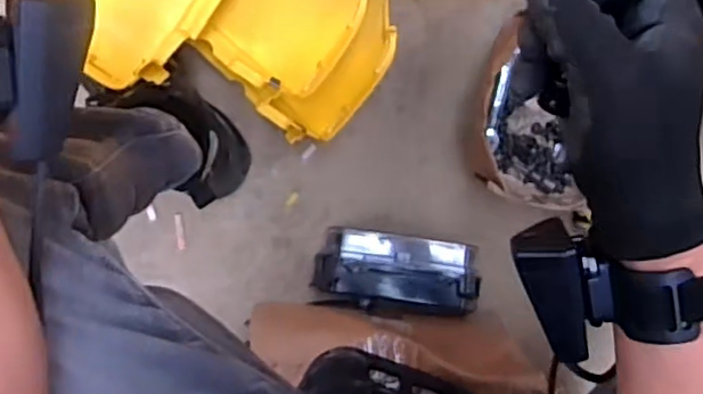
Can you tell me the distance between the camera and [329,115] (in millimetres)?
765

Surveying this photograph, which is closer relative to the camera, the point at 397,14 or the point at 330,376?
the point at 330,376

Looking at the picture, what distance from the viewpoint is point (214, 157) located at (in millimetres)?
736

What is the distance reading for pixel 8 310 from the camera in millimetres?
305

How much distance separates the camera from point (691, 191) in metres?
0.304

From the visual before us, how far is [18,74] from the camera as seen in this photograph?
291 millimetres

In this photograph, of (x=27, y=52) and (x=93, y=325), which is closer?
(x=27, y=52)

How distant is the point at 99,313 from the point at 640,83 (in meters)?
0.280

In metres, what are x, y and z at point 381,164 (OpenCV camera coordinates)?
(0.038, -0.040, 0.836)

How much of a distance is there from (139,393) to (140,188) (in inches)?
9.02

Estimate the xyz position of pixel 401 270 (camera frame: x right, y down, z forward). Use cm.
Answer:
(6.0, 8.0, 79.7)

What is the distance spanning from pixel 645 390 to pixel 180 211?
60.5 centimetres

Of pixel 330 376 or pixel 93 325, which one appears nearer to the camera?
pixel 93 325

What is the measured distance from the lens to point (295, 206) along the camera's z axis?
0.836 meters

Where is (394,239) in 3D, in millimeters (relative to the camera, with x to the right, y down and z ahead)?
(52, 46, 795)

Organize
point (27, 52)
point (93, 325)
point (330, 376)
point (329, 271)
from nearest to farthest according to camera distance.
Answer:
point (27, 52) < point (93, 325) < point (330, 376) < point (329, 271)

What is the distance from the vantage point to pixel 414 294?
2.624ft

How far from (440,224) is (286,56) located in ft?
0.862

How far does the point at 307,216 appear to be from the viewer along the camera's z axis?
2.754 ft

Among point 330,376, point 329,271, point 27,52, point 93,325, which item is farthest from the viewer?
point 329,271

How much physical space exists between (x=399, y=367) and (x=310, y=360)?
3.32 inches

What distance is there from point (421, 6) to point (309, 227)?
0.288 meters

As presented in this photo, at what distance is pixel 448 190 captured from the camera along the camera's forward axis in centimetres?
82.7
